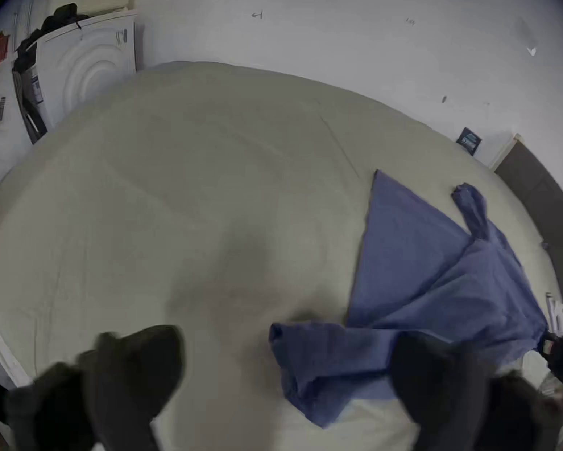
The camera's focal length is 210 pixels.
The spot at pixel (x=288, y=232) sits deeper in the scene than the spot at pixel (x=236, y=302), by 4.9 cm.
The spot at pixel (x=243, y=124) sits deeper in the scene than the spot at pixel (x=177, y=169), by 9.5 cm.
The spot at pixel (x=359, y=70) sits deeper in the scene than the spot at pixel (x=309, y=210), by 49.4 cm.
